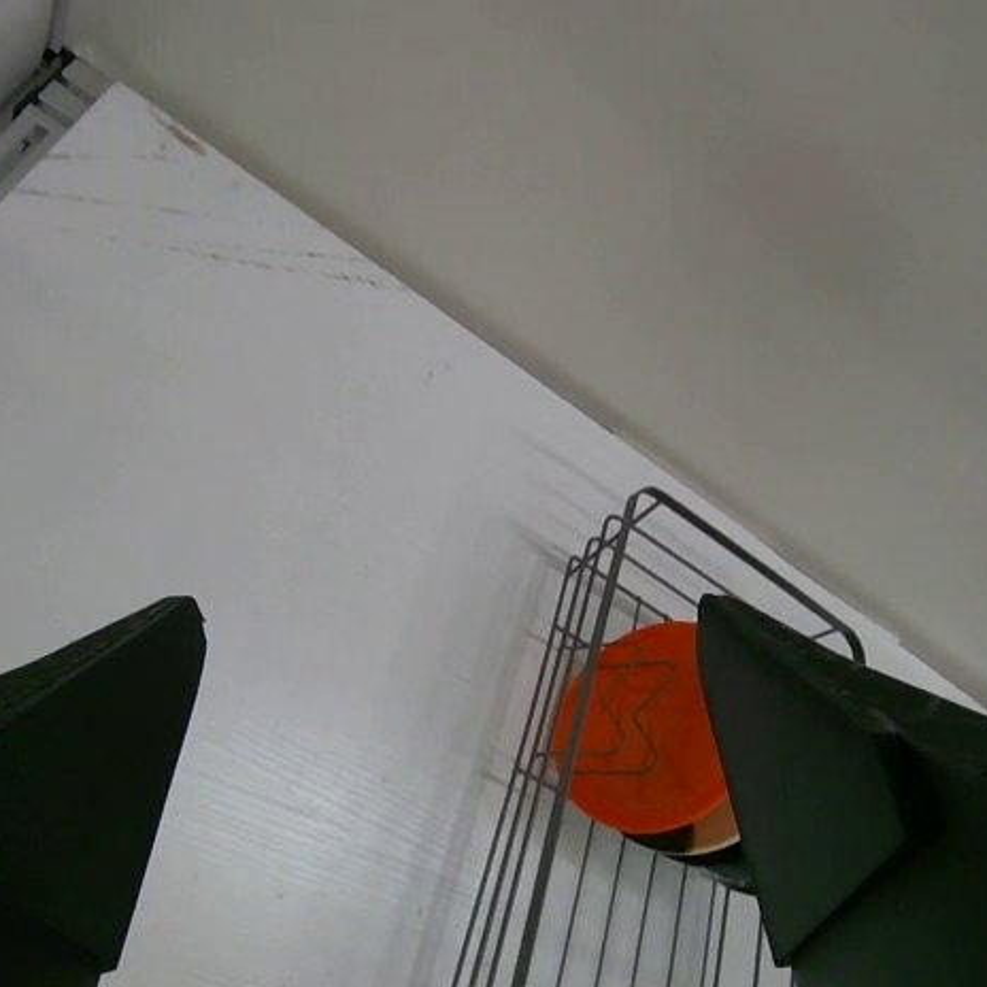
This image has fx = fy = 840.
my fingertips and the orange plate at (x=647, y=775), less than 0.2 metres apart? No
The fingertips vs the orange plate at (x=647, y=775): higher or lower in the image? Higher
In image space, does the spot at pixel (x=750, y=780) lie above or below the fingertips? Below
